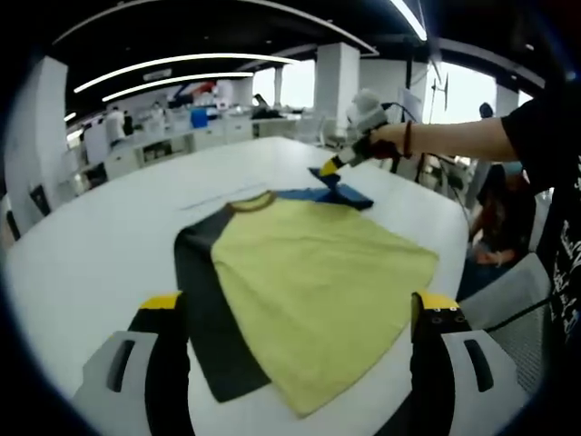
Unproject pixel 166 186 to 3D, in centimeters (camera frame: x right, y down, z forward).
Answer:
(-47.5, -10.8, 58.1)

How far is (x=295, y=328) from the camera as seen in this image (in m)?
0.21

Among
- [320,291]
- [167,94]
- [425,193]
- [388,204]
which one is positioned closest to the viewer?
[320,291]

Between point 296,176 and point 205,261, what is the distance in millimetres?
422

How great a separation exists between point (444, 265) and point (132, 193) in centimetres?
98.0

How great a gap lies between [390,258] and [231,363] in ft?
1.01

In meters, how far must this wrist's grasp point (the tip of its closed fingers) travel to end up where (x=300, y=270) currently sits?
0.18

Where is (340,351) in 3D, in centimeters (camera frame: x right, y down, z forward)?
(5.1, 16.2, 18.7)

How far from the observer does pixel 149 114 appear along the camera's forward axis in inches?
154.33

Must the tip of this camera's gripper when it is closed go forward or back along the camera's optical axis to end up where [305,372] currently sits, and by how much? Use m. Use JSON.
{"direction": "forward", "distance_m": 0.041}

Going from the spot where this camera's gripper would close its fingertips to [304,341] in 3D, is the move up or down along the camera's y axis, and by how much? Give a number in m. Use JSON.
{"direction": "down", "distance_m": 0.100}

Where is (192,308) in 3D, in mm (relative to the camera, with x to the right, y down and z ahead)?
(-152, 131, 226)

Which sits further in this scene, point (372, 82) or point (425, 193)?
point (372, 82)

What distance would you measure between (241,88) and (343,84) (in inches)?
148.80

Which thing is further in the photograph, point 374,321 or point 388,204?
point 388,204

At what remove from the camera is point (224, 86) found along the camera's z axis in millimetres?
4917

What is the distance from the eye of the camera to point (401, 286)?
0.27 meters

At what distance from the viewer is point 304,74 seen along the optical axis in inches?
163.18

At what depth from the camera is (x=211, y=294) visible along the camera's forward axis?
0.819ft

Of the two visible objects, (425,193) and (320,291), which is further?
(425,193)

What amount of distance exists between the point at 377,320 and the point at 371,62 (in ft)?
16.50

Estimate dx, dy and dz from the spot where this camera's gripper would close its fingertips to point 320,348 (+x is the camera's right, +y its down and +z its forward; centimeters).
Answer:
(2.9, 10.6, 6.8)

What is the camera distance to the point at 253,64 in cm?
444.8

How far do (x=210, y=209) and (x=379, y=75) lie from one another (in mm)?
4710

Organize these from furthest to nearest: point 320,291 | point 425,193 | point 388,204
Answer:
point 425,193, point 388,204, point 320,291

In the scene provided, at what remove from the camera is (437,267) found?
300 mm

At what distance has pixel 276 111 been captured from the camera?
99.15 inches
